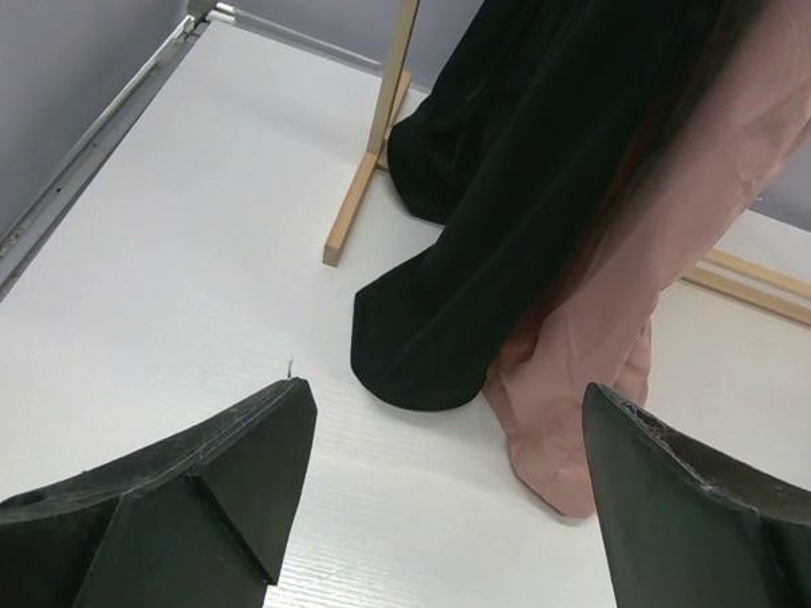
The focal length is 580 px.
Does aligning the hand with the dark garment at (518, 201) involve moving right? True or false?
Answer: true
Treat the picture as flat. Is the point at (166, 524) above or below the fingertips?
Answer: below
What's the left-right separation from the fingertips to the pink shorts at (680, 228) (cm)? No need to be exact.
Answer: 10 to the right
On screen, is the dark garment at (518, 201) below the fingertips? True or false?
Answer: false
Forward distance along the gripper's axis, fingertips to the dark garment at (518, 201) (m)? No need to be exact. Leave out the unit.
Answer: 0.17
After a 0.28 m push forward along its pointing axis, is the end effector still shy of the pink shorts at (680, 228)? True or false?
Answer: false
